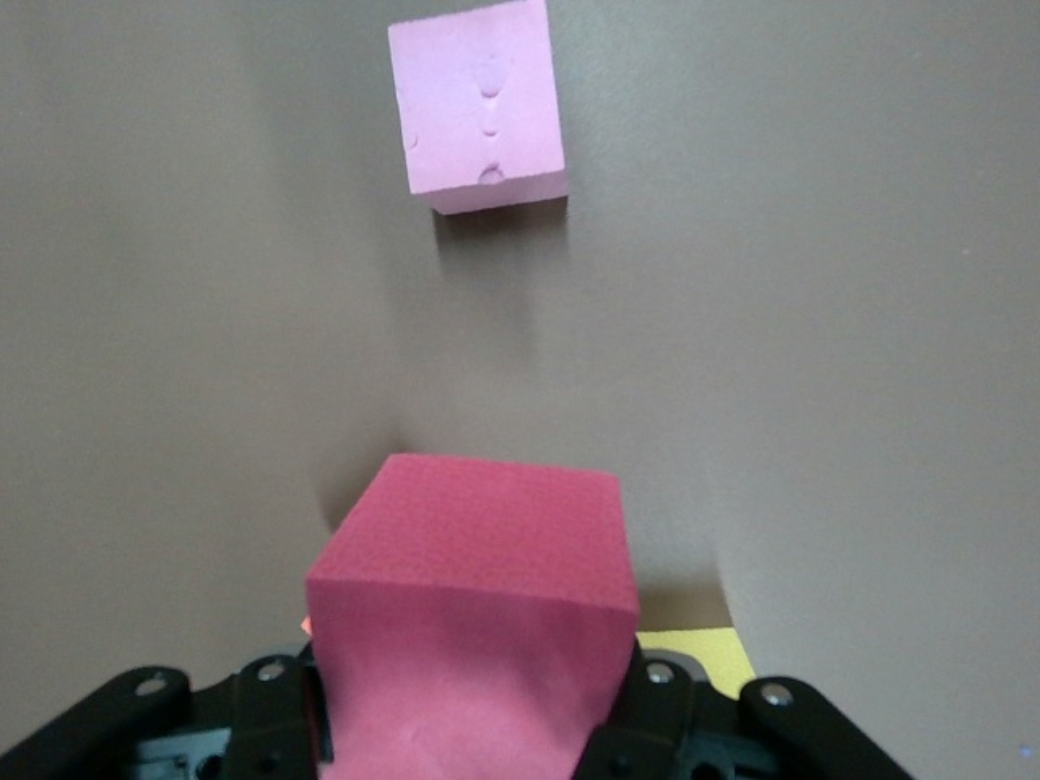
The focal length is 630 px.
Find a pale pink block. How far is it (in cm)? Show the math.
Position in the image: (478, 106)
Opposite edges: (400, 119), (556, 96)
Size in pixels = sqrt((556 - 400)^2 + (119 - 96)^2) = 158 px
Physical size ≈ 5.9 cm
Distance from the camera = focal length * physical size / size in pixels = 630 * 5.9 / 158 = 23.5 cm
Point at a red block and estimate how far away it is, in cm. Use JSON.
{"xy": [472, 626], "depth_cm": 11.3}
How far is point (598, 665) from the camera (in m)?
0.115
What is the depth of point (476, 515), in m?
0.133
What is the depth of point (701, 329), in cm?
29.9
